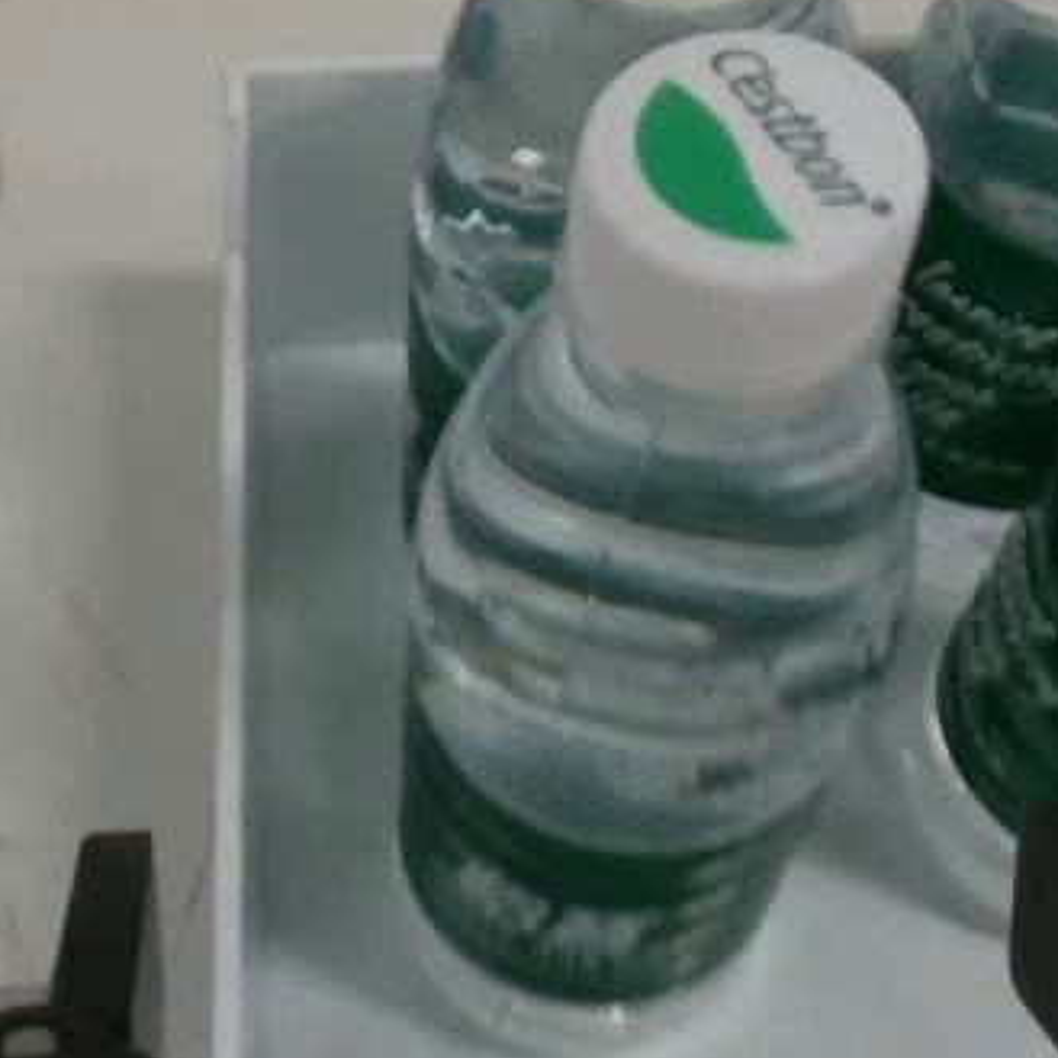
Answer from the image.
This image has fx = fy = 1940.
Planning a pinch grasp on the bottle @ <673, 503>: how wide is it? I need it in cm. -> 5.5 centimeters
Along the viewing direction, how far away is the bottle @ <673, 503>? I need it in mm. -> 205 millimeters
